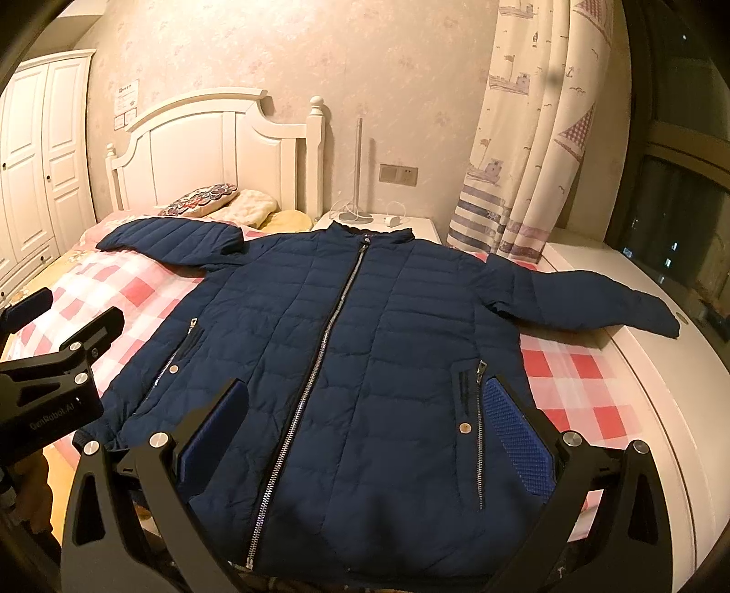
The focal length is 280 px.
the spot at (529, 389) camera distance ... 10.9 inches.
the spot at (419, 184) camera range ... 46.1 inches.
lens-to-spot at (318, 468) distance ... 8.1 inches.
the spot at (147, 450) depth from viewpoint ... 2.2 inches.
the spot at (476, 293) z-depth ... 16.8 inches.
